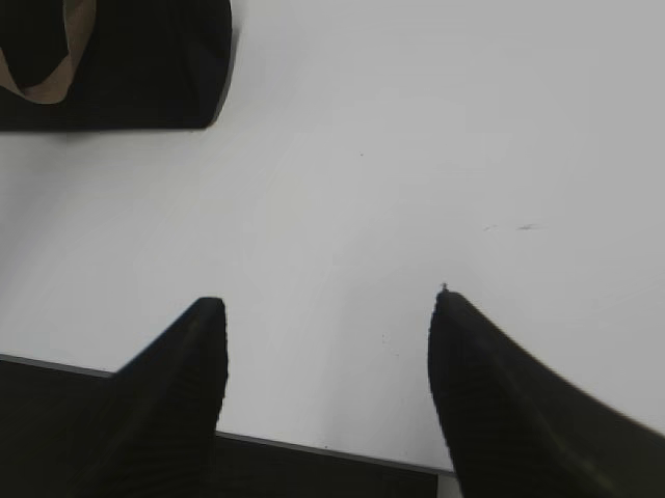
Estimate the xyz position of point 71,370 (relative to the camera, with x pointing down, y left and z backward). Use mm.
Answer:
(90, 167, -327)

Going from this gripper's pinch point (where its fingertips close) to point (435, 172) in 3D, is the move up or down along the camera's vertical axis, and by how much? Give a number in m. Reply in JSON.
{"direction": "up", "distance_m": 0.070}

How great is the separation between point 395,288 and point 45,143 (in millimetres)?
325

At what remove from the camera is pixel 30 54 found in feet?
1.309

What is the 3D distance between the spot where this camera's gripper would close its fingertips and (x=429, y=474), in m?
0.206

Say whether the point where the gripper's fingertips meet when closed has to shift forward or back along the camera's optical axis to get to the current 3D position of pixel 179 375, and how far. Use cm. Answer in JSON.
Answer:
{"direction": "back", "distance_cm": 3.5}

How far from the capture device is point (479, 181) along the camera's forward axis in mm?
390

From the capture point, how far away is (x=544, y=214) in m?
0.371

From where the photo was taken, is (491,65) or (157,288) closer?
(157,288)

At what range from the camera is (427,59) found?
463mm

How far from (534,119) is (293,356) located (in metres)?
0.272

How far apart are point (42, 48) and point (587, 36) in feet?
1.518

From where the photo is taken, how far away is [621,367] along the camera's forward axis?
1.018ft

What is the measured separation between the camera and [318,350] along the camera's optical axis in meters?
0.326

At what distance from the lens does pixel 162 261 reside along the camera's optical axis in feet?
1.209

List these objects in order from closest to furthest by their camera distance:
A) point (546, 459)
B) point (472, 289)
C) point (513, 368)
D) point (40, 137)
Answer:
point (546, 459) → point (513, 368) → point (472, 289) → point (40, 137)

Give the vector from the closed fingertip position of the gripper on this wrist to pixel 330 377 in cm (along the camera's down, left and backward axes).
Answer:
(6.6, 0.1, -19.5)

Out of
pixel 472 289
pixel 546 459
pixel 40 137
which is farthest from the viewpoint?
pixel 40 137

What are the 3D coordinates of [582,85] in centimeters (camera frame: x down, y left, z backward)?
(-12.3, -21.0, -43.6)

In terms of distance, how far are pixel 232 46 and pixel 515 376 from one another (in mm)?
474

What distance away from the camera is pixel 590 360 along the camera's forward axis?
0.313 m

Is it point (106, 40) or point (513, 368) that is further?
point (106, 40)

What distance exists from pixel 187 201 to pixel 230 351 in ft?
0.426

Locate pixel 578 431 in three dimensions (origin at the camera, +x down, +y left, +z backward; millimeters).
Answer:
(27, -32, -68)

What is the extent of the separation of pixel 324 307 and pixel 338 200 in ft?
0.288

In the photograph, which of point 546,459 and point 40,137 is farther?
point 40,137

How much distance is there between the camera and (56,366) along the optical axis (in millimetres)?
329
